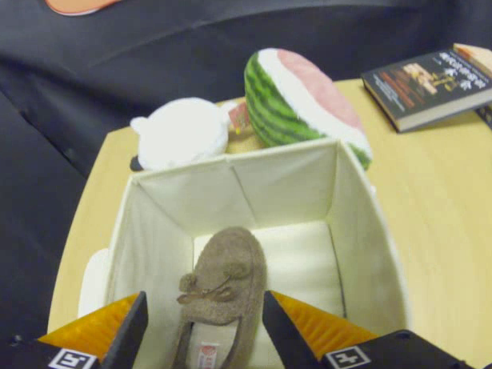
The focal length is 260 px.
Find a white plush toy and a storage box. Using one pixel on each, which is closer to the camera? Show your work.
White plush toy: at (184, 132), depth ≈ 37.7 cm
Storage box: at (290, 192), depth ≈ 26.3 cm
Compare the depths: 26.3 < 37.7
Closer to the camera: storage box
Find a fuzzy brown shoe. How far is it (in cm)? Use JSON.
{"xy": [223, 286], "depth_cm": 25.6}
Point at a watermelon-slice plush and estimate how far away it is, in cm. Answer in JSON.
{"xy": [298, 106], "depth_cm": 29.6}
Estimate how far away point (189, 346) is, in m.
0.240
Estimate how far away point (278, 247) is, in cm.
30.5
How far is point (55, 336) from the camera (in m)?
0.076
